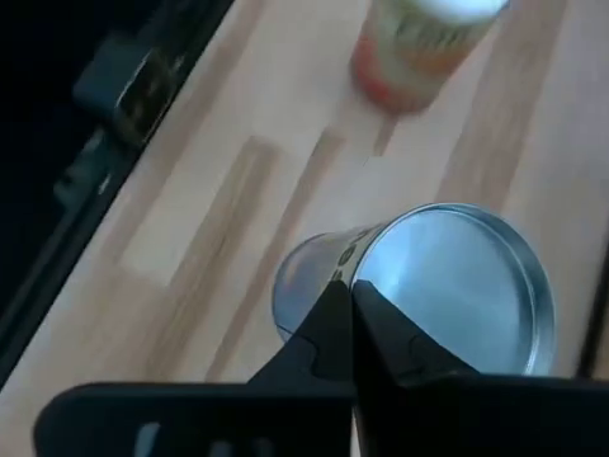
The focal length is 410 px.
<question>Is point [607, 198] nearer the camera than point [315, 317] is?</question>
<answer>No.</answer>
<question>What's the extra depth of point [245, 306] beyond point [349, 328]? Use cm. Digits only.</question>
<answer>16.2</answer>
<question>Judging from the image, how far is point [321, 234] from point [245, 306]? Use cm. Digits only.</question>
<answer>6.3</answer>
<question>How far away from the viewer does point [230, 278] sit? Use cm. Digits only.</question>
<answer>24.1</answer>
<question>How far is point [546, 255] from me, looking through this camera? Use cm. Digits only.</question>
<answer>26.7</answer>
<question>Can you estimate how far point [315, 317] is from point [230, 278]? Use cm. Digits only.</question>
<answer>16.8</answer>
